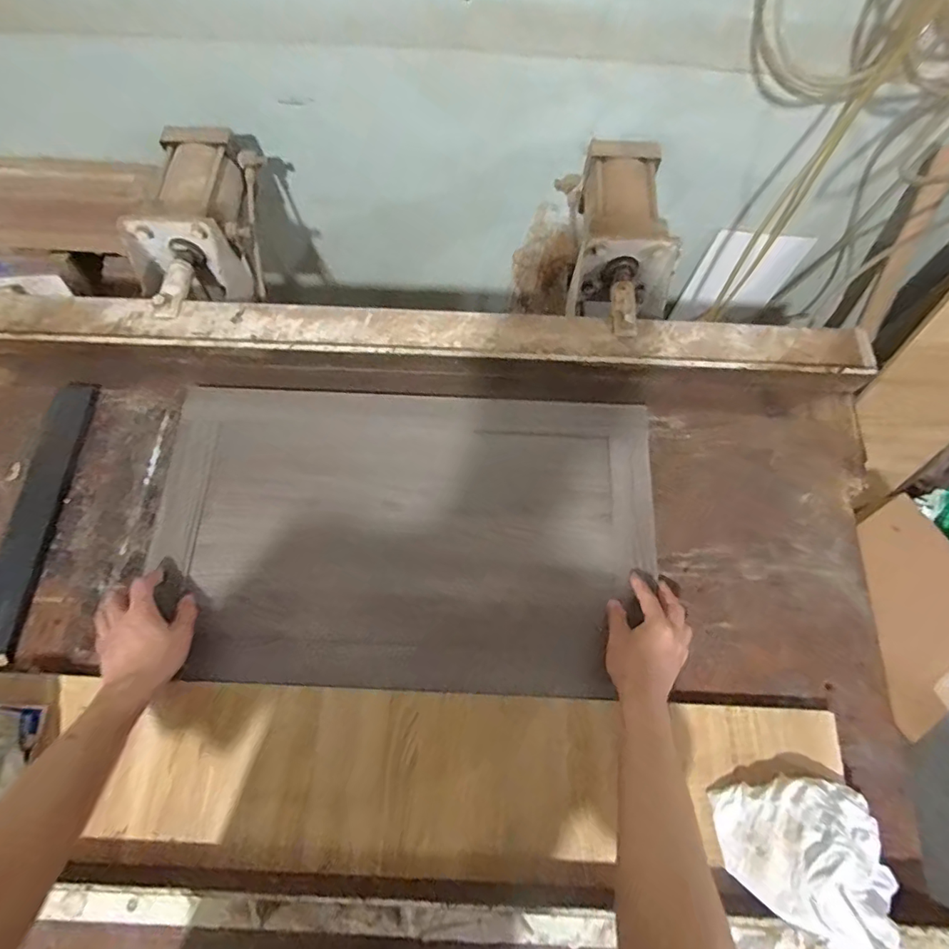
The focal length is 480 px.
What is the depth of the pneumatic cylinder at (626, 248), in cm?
77.5
